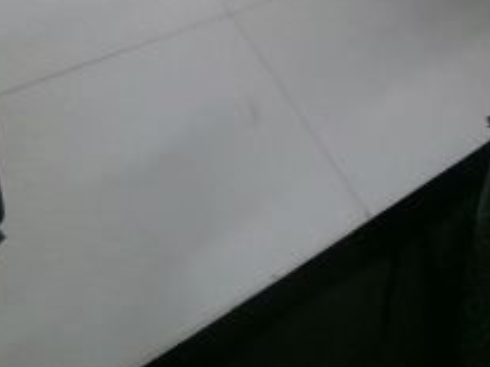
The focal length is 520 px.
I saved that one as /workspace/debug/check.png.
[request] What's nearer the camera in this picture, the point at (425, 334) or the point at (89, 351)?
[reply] point at (89, 351)
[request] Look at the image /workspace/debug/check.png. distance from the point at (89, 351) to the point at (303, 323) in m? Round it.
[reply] 0.12
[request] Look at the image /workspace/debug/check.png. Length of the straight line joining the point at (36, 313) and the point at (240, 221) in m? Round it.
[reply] 0.08
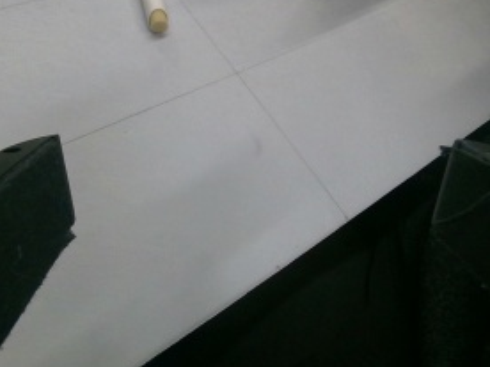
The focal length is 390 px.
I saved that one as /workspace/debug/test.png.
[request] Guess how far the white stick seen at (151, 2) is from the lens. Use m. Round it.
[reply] 0.22
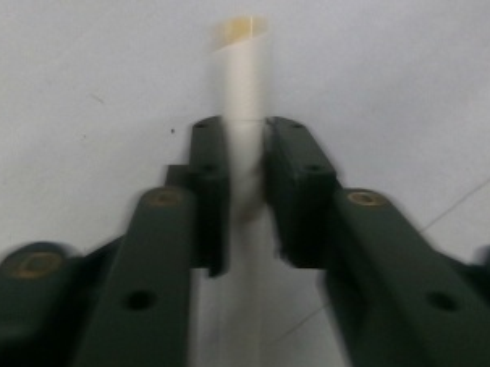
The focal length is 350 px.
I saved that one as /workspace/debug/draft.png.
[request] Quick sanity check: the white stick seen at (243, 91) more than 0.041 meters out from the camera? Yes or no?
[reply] yes
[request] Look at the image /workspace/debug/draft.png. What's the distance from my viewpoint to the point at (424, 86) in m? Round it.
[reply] 0.11
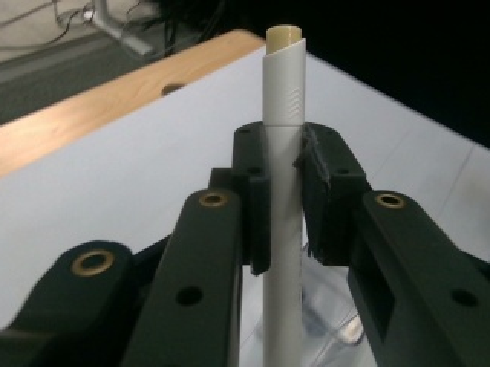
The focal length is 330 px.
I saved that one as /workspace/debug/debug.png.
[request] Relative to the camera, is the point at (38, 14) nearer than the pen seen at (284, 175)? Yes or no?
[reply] no
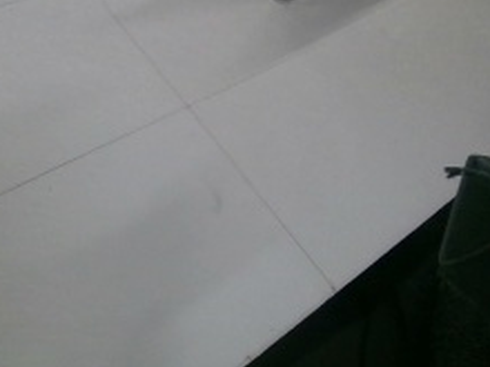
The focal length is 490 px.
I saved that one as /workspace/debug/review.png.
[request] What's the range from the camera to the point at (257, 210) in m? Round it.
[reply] 0.22
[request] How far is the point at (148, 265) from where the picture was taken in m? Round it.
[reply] 0.19
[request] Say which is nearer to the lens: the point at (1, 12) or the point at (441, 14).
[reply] point at (1, 12)
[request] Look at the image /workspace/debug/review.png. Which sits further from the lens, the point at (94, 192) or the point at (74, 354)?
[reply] point at (94, 192)
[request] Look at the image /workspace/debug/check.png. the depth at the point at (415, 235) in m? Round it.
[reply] 0.29
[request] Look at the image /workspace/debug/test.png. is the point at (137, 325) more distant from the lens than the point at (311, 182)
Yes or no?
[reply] no
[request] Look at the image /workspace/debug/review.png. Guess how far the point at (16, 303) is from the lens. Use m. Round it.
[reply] 0.16
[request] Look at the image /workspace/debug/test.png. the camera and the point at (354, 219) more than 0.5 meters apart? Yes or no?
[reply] no
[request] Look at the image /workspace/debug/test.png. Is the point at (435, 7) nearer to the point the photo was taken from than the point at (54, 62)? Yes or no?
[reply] no
